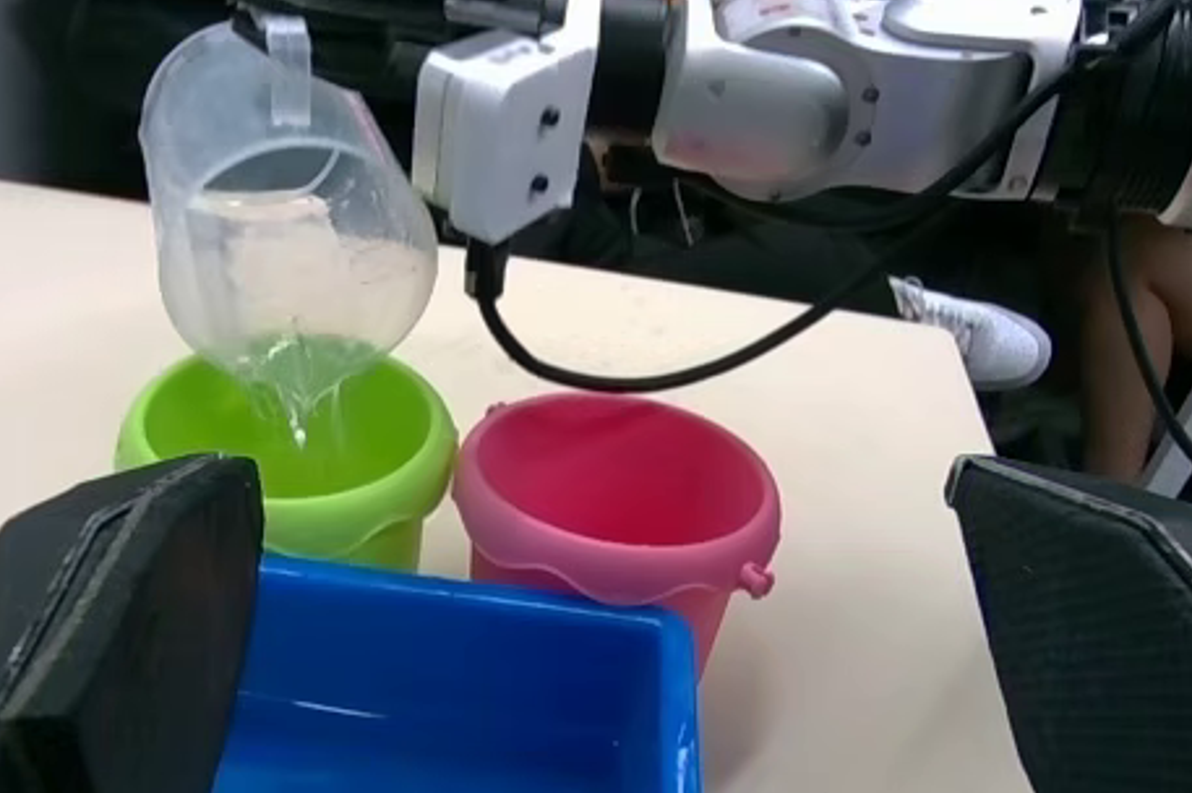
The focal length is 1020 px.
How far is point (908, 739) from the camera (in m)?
0.39
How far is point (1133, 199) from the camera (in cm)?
30.8
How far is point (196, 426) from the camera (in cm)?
35.4
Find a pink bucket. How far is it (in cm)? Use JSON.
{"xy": [603, 496], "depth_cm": 38.3}
